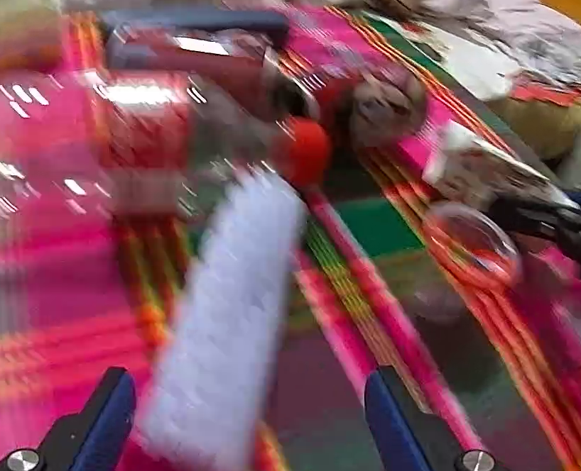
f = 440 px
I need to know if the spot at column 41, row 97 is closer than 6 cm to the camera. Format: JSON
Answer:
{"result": false}
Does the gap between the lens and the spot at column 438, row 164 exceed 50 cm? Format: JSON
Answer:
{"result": false}
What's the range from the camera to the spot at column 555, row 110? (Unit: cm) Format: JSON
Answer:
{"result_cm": 83.1}
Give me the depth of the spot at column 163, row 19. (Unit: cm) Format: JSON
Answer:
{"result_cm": 27.9}
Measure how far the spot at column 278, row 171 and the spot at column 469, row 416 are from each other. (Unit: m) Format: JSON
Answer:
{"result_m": 0.128}
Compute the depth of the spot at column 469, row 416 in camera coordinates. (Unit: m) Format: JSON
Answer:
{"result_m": 0.156}
